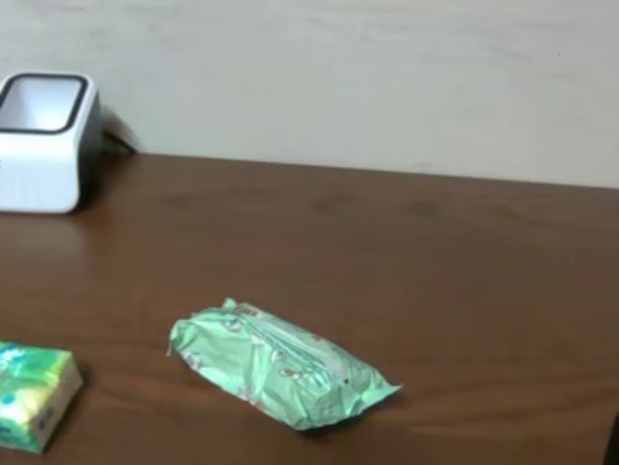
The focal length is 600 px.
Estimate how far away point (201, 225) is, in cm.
49.0
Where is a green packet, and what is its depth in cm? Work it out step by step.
Position in the image: (269, 361)
Edges: (183, 320), (362, 410)
Span in pixels = sqrt((362 - 183)^2 + (410 - 320)^2) = 200 px
True span: about 10.8 cm
Depth = focal length * true span / span in pixels = 600 * 10.8 / 200 = 32.4 cm
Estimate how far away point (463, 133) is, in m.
0.569
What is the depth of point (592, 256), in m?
0.475
